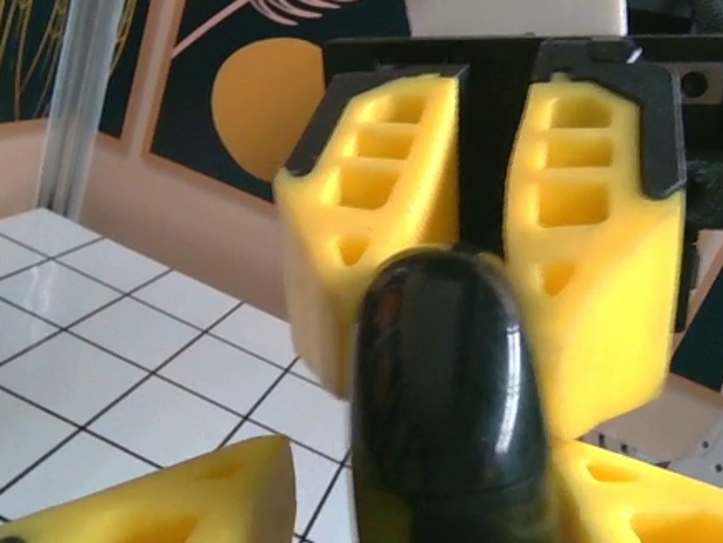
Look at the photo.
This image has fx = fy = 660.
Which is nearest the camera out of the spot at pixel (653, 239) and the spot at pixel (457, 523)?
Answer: spot at pixel (457, 523)
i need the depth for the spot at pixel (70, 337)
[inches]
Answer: 25.8
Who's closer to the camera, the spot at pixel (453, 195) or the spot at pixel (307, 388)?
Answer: spot at pixel (453, 195)
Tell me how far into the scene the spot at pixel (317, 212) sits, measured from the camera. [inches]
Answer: 4.1
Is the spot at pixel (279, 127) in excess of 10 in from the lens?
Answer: yep
